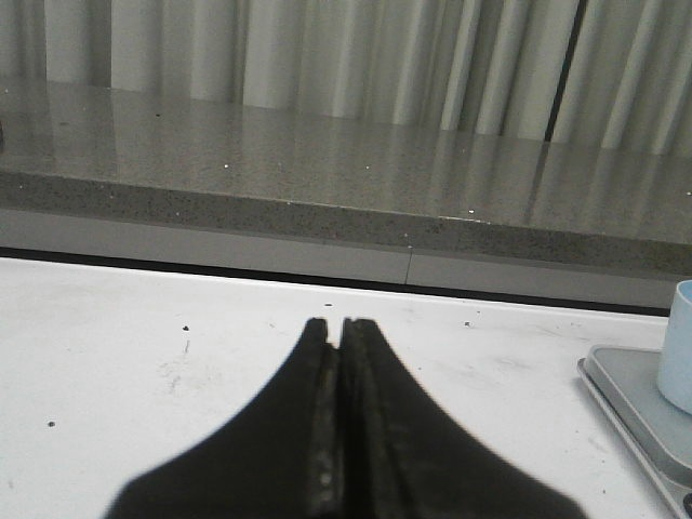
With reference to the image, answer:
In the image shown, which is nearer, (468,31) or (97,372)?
(97,372)

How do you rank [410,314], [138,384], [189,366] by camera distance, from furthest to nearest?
[410,314]
[189,366]
[138,384]

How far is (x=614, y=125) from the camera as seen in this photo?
1.193 metres

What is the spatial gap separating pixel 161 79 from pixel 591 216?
2.964 ft

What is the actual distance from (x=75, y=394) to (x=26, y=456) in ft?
0.203

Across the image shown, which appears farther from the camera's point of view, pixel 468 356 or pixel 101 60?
pixel 101 60

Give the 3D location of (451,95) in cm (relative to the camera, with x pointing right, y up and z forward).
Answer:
(22.8, 30.5, 115.8)

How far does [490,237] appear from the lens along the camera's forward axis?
22.99 inches

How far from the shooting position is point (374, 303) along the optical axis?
1.889 feet

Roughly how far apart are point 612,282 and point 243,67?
0.858m

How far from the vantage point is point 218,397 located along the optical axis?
403 mm

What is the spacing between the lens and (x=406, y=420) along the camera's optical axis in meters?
0.078

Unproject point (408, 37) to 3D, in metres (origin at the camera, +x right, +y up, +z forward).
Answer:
(0.127, 0.409, 1.100)

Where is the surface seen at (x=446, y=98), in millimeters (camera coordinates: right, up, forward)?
(218, 300, 1169)

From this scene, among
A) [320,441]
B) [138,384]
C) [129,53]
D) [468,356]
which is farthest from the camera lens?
[129,53]

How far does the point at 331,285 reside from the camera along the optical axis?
0.616 metres

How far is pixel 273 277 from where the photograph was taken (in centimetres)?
61.0

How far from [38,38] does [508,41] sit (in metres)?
0.976

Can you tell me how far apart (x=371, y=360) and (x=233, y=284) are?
1.626ft

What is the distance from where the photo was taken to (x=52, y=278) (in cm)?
54.4

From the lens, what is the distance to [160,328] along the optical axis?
1.577 ft

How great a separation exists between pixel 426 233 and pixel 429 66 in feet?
2.233

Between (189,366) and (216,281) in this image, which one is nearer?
(189,366)
